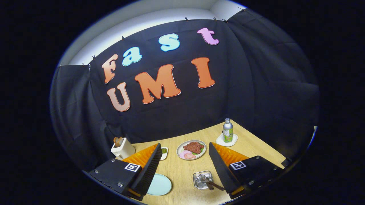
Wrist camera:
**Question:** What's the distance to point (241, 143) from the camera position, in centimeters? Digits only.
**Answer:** 45

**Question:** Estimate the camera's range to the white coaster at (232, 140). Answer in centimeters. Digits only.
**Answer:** 50

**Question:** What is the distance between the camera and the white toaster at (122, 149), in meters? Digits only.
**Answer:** 0.47

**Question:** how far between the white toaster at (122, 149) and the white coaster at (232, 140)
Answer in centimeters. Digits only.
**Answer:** 73

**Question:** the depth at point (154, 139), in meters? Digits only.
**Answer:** 0.90

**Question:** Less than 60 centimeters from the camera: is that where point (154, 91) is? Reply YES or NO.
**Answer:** NO.

